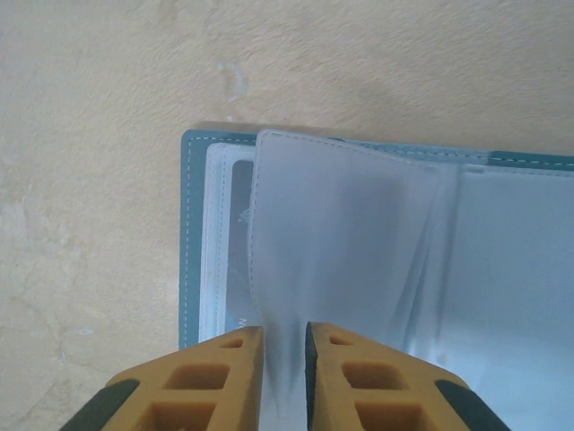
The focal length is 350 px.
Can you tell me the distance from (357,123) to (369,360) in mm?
75

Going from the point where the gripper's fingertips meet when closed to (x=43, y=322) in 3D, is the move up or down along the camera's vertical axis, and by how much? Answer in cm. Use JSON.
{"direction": "down", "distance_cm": 1.9}

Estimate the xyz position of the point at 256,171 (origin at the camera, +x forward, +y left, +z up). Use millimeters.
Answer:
(116, 9, 14)

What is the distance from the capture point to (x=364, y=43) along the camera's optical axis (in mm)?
112

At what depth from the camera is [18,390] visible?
0.594 feet

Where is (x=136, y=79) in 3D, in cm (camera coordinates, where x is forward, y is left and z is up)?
(13.6, 5.7, 5.2)

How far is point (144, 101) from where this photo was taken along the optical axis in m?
0.14

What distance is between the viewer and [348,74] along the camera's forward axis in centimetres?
11.5

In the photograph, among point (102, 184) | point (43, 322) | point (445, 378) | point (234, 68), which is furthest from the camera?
point (43, 322)

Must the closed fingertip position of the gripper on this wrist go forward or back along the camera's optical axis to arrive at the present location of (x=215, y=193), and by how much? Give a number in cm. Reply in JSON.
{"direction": "forward", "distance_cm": 3.3}

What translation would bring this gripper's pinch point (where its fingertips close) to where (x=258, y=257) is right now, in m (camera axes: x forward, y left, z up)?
(0.022, 0.009, 0.020)

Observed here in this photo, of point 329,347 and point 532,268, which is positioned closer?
point 329,347

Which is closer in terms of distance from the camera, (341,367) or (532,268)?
(341,367)

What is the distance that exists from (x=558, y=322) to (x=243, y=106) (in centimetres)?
12.0

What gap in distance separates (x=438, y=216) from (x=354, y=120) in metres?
0.04

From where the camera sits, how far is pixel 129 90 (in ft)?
0.45

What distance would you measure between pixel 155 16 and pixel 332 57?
2.70 inches

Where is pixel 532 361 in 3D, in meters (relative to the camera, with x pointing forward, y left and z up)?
(0.105, -0.074, -0.044)

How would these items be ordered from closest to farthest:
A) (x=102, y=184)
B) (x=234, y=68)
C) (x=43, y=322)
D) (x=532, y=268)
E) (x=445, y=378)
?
1. (x=445, y=378)
2. (x=532, y=268)
3. (x=234, y=68)
4. (x=102, y=184)
5. (x=43, y=322)

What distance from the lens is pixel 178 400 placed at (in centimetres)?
5.9

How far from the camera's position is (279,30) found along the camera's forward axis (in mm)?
118

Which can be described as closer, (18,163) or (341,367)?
(341,367)

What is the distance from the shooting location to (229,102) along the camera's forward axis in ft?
0.42

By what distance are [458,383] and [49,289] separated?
0.573ft

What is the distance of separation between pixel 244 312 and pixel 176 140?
0.07 m

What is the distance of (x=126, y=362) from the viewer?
15.9 cm

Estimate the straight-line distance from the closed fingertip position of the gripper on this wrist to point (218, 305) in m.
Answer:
0.05
